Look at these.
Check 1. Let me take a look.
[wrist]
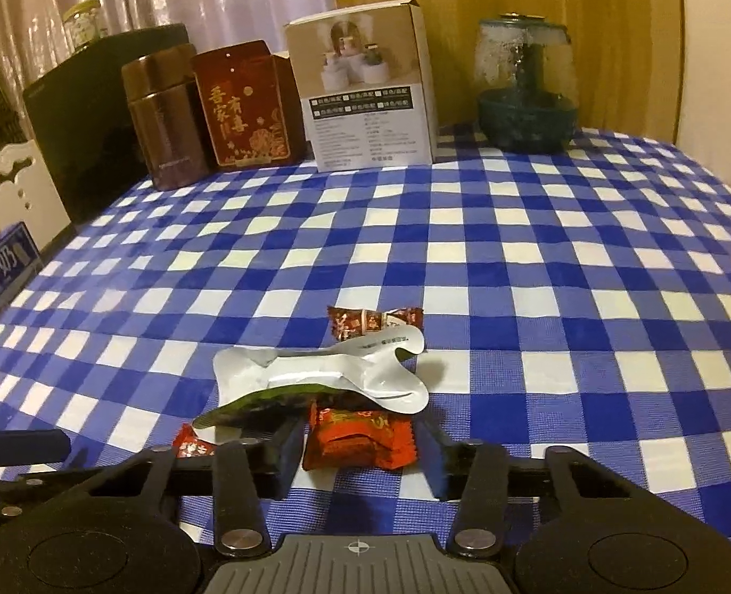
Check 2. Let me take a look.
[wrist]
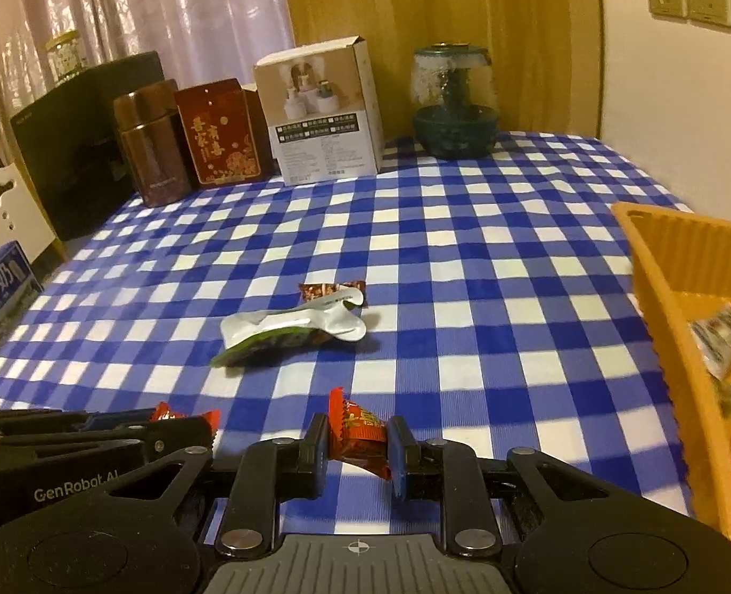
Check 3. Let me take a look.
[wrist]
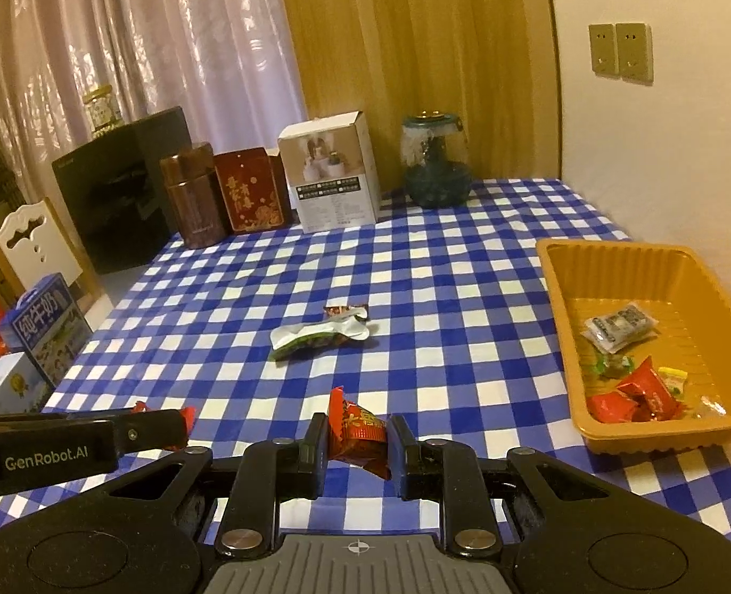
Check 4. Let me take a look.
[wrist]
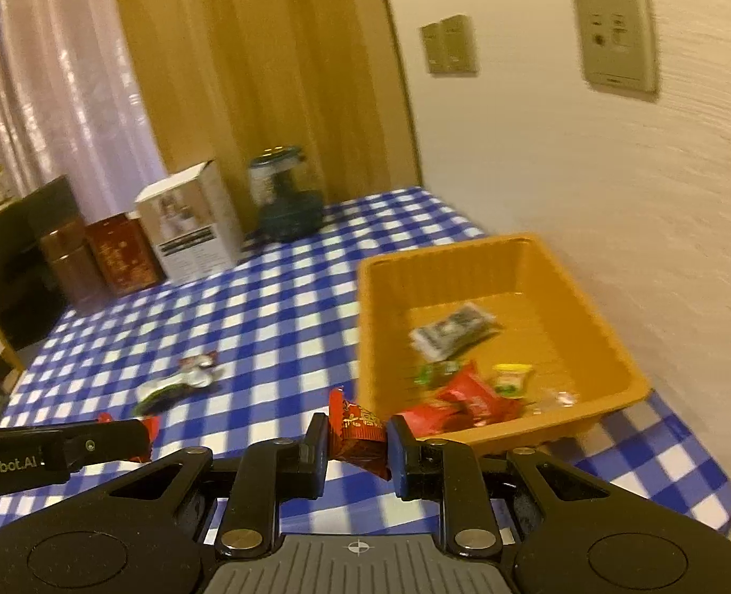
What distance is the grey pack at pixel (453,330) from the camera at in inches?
Looks like 15.4 inches.

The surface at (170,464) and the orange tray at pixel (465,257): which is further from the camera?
Looks like the orange tray at pixel (465,257).

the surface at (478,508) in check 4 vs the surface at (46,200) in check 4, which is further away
The surface at (46,200) in check 4 sits farther back.

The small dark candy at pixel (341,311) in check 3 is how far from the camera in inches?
Looks like 18.1 inches.

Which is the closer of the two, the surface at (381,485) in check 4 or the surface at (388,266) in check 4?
The surface at (381,485) in check 4 is nearer the lens.

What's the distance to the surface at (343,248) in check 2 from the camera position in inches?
Around 15.1 inches.

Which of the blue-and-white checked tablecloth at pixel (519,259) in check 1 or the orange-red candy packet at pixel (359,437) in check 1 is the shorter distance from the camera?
the orange-red candy packet

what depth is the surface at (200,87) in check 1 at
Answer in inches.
Somewhere near 16.7 inches.

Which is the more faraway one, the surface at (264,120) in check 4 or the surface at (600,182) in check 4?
The more distant is the surface at (264,120) in check 4.

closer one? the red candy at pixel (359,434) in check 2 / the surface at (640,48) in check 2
It looks like the red candy at pixel (359,434) in check 2 is nearer.

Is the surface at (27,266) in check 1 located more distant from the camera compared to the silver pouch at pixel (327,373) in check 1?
Yes

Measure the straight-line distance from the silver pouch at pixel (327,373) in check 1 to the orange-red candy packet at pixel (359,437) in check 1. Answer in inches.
~1.4 inches

